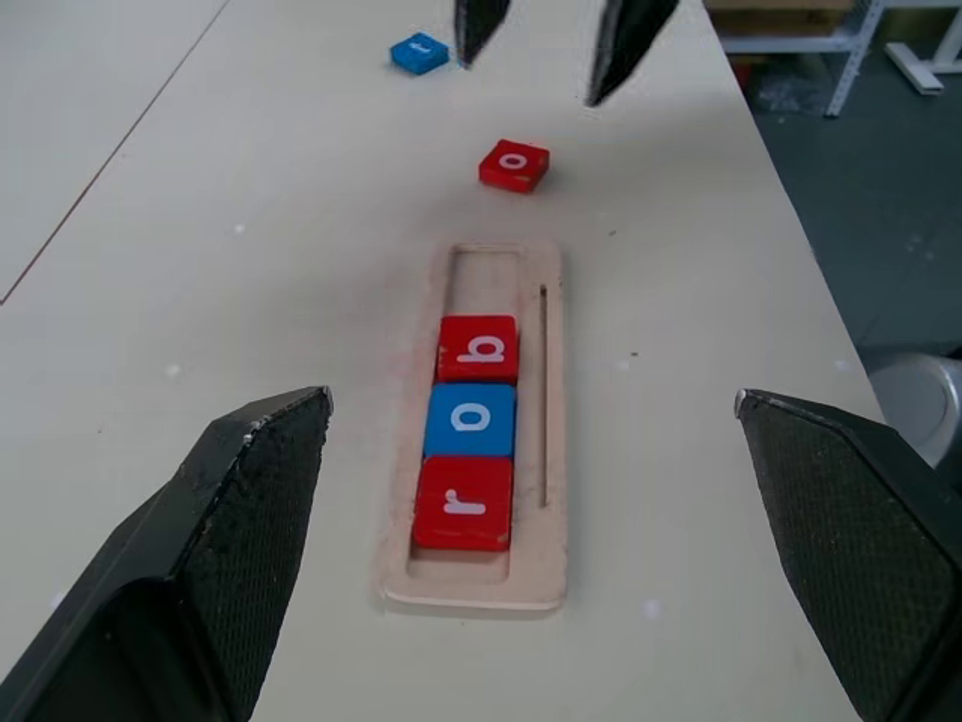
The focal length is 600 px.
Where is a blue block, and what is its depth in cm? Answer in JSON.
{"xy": [420, 53], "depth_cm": 38.1}
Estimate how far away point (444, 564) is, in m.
0.183
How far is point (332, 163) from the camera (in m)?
0.318
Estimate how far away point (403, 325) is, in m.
0.244
